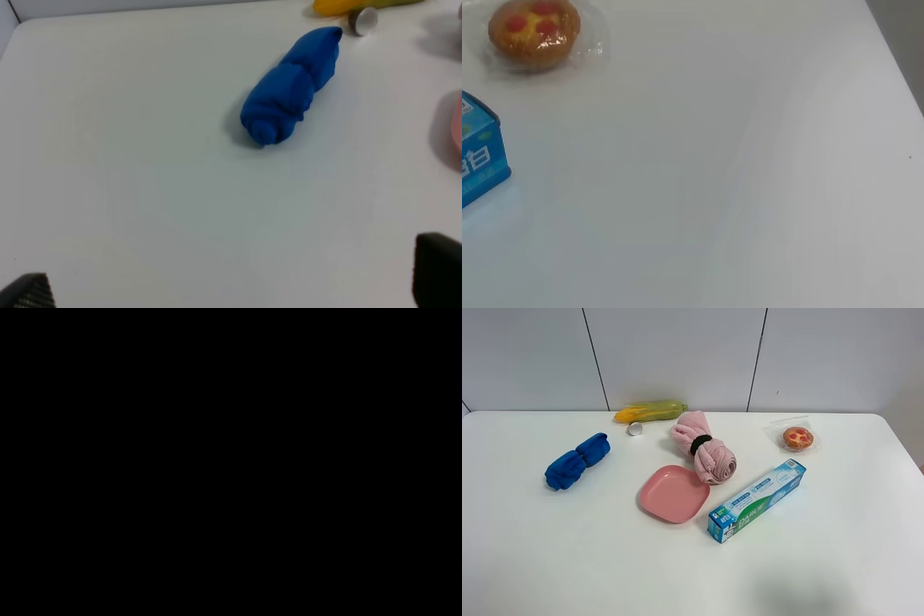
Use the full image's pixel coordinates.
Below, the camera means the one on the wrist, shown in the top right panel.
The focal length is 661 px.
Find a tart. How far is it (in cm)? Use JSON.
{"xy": [535, 30], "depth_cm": 51.8}
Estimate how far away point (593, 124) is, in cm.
50.8
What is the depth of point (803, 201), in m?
0.458
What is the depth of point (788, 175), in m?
0.472
